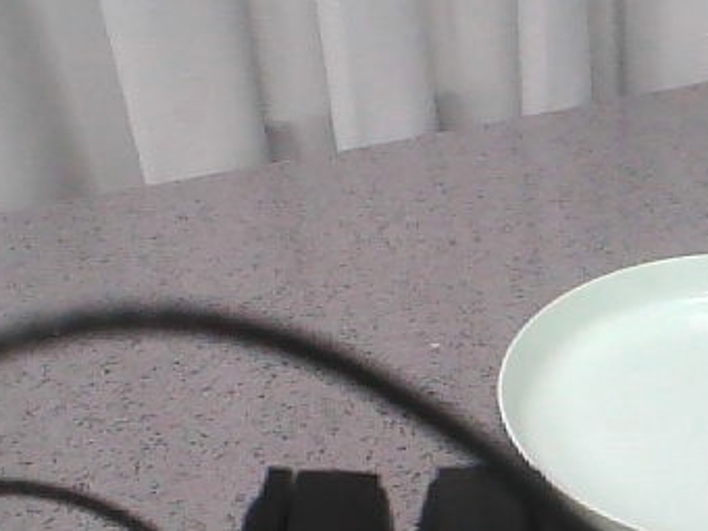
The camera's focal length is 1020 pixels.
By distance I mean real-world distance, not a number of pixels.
est. distance pixel (490, 454) to pixel (171, 405): 14 in
est. distance pixel (253, 465) to pixel (186, 296): 6 in
est. distance pixel (334, 205) to pixel (344, 419): 9 in
pixel (253, 465) observed depth: 16 in
